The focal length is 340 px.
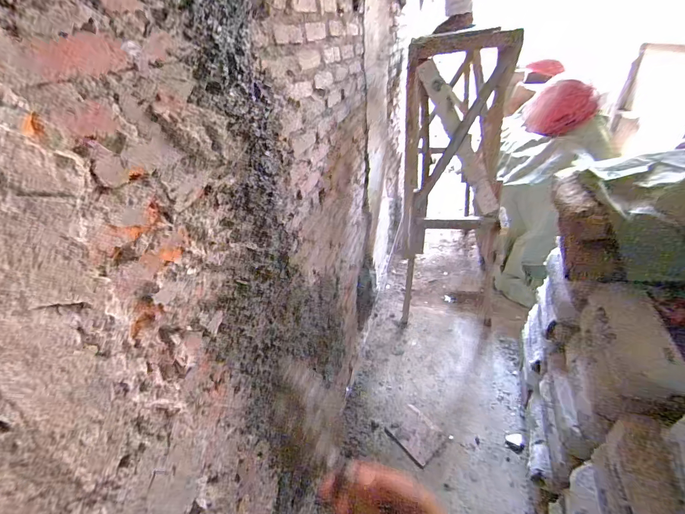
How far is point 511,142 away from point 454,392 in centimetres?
170.8

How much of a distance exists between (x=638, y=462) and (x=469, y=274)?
1685 mm

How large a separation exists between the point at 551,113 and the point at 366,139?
146.5cm

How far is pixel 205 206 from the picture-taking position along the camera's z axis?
0.56 meters

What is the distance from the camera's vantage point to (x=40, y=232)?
327 mm

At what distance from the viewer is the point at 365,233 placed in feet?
5.76

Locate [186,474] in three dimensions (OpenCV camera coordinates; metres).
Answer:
(-0.273, 0.381, 0.593)

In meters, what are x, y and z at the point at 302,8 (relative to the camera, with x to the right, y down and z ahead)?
(-0.095, -0.591, 0.806)

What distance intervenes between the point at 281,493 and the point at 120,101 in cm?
109.6

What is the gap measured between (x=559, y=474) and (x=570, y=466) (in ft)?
0.25

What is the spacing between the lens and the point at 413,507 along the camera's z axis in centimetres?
32.3

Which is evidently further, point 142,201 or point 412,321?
point 412,321

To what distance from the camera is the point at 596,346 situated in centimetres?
103.0

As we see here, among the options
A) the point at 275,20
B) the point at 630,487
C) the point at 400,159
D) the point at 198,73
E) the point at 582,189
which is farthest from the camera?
the point at 400,159

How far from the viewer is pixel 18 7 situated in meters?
0.30

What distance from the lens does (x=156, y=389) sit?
501mm

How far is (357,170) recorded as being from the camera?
1.49 metres

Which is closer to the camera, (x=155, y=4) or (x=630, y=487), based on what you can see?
(x=155, y=4)

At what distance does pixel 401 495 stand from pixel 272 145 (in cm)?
66.2

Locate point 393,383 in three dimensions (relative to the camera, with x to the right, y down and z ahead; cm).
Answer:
(25.9, 64.3, 172.2)

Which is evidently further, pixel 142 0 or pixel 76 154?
pixel 142 0

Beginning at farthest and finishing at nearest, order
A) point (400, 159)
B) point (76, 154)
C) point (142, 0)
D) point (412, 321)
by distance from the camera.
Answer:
point (400, 159) → point (412, 321) → point (142, 0) → point (76, 154)

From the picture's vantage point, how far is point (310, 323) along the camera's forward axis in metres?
1.12
